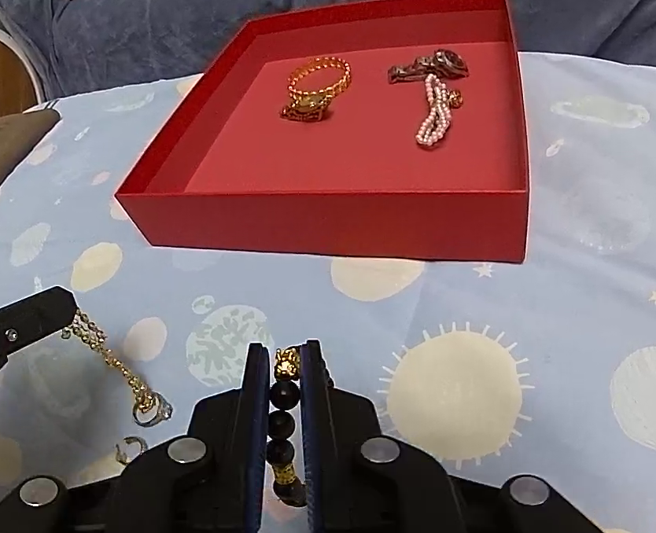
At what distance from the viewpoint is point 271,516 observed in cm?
19.0

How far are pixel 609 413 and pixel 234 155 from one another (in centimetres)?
30.4

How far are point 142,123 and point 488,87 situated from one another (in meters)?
0.321

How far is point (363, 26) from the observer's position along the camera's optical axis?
0.390 metres

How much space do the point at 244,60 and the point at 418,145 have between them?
20.1cm

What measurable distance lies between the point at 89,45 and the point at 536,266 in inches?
45.13

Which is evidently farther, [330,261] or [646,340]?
[330,261]

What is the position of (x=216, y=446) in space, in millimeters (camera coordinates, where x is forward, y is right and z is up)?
(81, -19, -33)

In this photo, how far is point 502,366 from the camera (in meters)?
0.206

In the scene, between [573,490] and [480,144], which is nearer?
[573,490]

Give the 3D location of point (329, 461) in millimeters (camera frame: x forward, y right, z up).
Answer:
(76, 1, -33)

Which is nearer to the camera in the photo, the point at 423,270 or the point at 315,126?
the point at 423,270

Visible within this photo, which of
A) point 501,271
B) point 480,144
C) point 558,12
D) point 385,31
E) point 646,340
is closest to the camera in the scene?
point 646,340

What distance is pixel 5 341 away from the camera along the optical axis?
157 millimetres

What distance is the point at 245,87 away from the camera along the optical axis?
1.357 ft

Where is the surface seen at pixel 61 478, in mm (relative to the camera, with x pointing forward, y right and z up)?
(219, -142, -120)

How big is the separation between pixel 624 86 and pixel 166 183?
13.70 inches

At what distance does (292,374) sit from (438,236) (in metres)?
0.135

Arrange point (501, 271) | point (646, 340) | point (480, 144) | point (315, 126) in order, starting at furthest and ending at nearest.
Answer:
point (315, 126), point (480, 144), point (501, 271), point (646, 340)

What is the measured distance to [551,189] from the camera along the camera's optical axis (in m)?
0.257

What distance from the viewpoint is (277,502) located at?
19.3cm

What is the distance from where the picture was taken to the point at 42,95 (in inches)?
43.40

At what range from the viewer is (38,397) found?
10.11 inches
